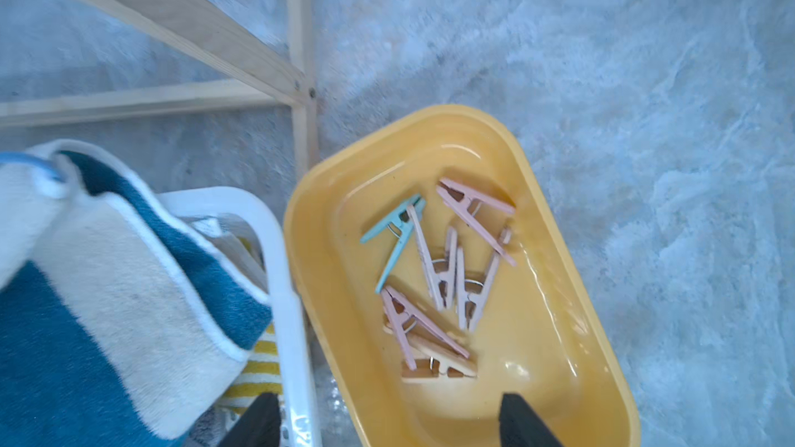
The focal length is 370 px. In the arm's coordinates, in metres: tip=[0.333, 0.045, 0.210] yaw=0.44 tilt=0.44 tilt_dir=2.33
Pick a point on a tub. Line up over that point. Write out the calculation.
Tub: pixel (323, 270)
Going straight down, the gripper lands at: (434, 258)
Offset right in the image ≈ -0.081 m
Offset up in the image ≈ -0.007 m
Image right, in the arm's axes = (cos(yaw), sin(yaw)) = (cos(0.44), sin(0.44)) = (0.905, 0.426)
Image up, in the arm's axes = (-sin(yaw), cos(yaw)) = (-0.426, 0.905)
Move = offset right × image right + offset up × image up = -0.081 × (0.905, 0.426) + (-0.007) × (-0.426, 0.905) = (-0.070, -0.041) m
New position = tip + move = (0.333, 0.045) + (-0.070, -0.041) = (0.263, 0.004) m
Distance to move = √((-0.070)² + (-0.041)²) = 0.081 m
Already lined up (within 0.02 m)? 0.081 ≥ 0.02, so no
